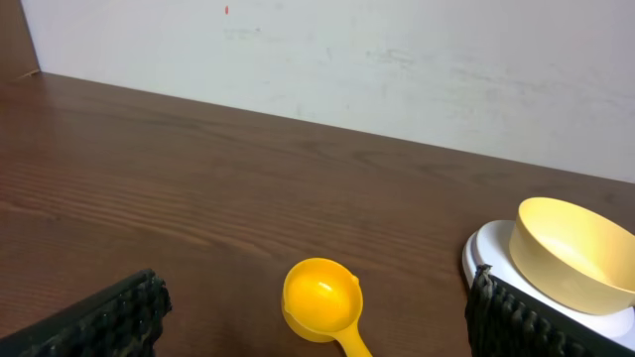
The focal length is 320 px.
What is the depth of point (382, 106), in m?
0.591
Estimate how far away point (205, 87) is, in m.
0.599
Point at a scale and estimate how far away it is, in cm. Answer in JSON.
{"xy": [486, 251], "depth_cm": 32.5}
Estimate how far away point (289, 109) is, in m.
0.608
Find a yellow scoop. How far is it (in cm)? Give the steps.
Location: (322, 301)
Opposite edges: (284, 315), (363, 303)
Size in the image = √((363 - 284)² + (315 - 303)²) = 80 px
Physical size ≈ 6.3 cm
Depth = focal length × physical size / size in the image = 320 × 6.3 / 80 = 25.2 cm
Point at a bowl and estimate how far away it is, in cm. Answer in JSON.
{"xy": [571, 249], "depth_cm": 32.8}
